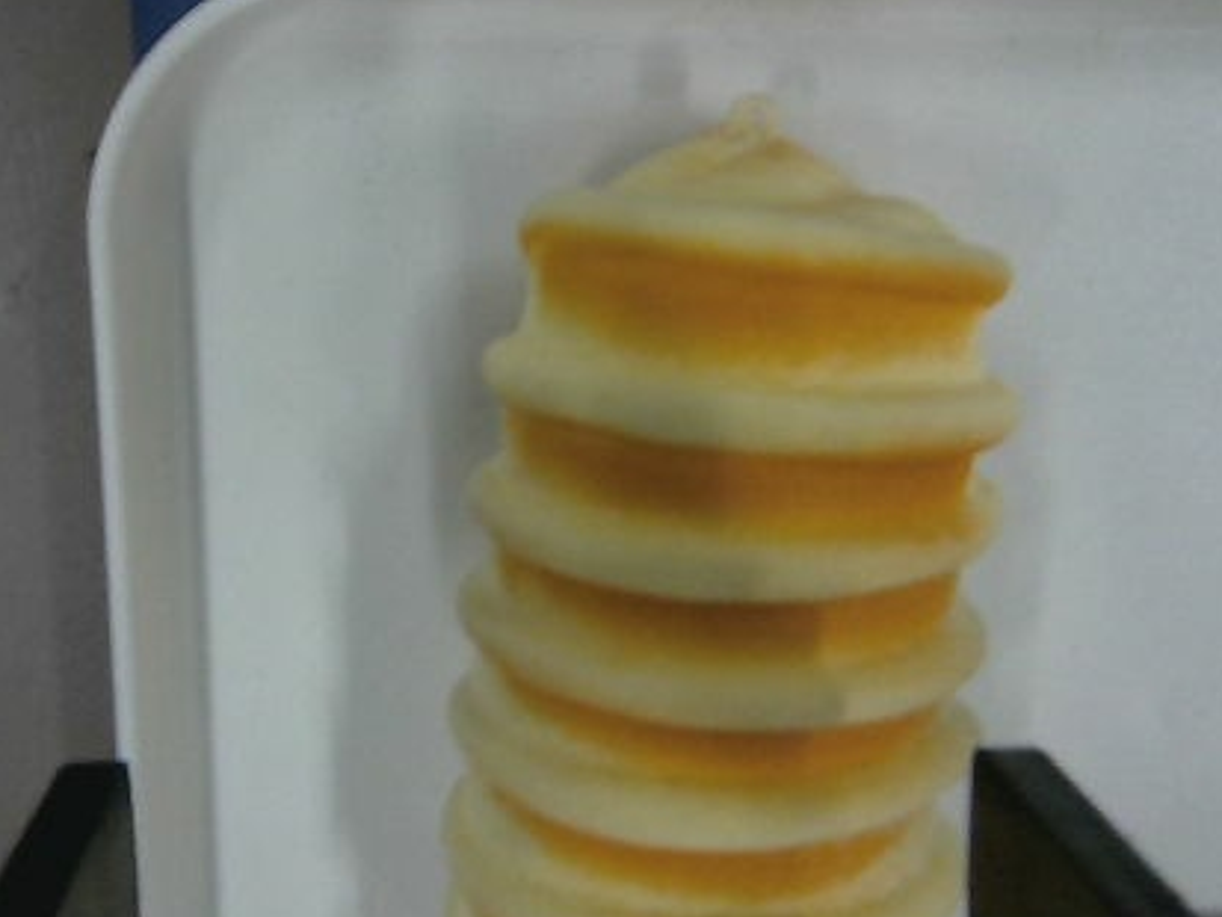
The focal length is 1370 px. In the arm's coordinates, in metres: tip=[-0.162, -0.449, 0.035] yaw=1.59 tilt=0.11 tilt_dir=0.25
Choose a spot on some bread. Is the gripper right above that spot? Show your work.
Bread: pixel (735, 584)
Where the gripper would land: (541, 770)
Offset right in the image: about 0.021 m
Offset up in the image: about 0.027 m
Image right, in the arm's axes = (cos(yaw), sin(yaw)) = (cos(1.59), sin(1.59)) = (-0.019, 1.000)
Image up, in the arm's axes = (-sin(yaw), cos(yaw)) = (-1.000, -0.019)
Move = offset right * image right + offset up * image up = 0.021 * (-0.019, 1.000) + 0.027 * (-1.000, -0.019) = (-0.027, 0.020) m
New position = tip + move = (-0.162, -0.449) + (-0.027, 0.020) = (-0.189, -0.429) m
Distance to move = sqrt((-0.027)^2 + 0.020^2) = 0.034 m
Lined up (within 0.02 m)? 0.034 >= 0.02, so no
